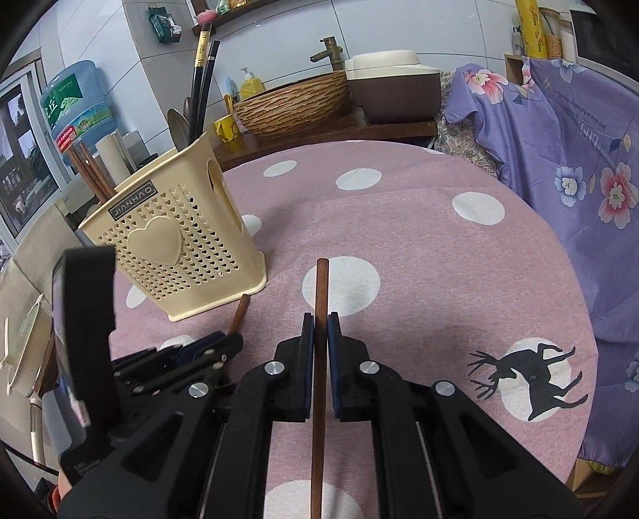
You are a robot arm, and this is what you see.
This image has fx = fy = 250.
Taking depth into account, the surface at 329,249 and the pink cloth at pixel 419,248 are 93 mm apart.
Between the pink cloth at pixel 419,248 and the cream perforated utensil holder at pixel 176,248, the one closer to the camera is the cream perforated utensil holder.
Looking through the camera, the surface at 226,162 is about 652 mm away.
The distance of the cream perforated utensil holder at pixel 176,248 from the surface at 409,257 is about 210 mm.
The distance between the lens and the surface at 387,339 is 172 mm.
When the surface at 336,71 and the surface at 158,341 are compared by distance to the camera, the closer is the surface at 158,341.
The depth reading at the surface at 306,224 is 301 mm.
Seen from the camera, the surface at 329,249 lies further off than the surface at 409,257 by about 36 mm.
